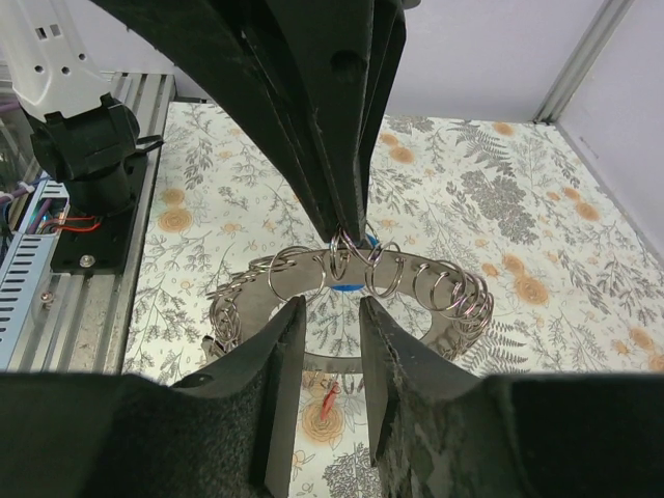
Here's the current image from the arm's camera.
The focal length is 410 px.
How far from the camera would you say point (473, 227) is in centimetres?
roughly 56.7 centimetres
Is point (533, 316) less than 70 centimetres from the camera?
yes
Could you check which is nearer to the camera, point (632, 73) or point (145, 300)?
point (145, 300)
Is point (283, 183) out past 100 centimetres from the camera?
no
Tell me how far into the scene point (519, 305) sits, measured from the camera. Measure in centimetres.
roughly 49.4 centimetres
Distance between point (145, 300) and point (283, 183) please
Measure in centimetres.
roughly 23.9 centimetres
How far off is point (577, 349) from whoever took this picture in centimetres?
roughly 46.9 centimetres
